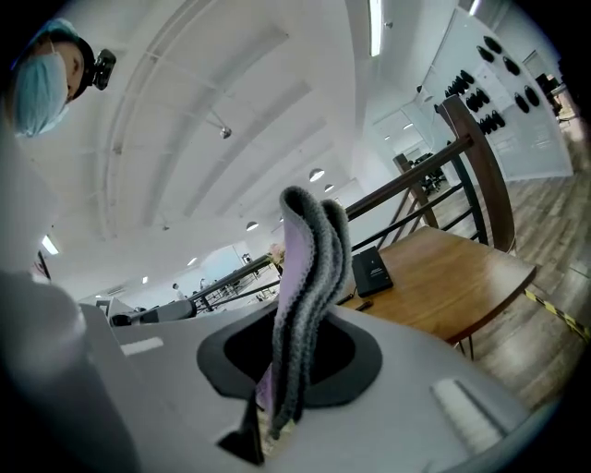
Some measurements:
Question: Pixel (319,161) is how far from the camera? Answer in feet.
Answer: approximately 19.3 feet

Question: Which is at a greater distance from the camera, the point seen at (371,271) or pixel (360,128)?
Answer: pixel (360,128)

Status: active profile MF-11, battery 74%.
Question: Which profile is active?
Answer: MF-11.

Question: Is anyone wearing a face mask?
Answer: Yes, a person at the upper left is wearing a light blue face mask.

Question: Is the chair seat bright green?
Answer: No, it's brown wood.

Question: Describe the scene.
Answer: A folded grey and purple piece of fabric stands upright in the middle of a fisheye view of a large, bright room with a white ceiling. A wooden chair with a dark item on its seat is to the right, and a person in a face mask is at the upper left. Dark objects hang on a white board in the background.

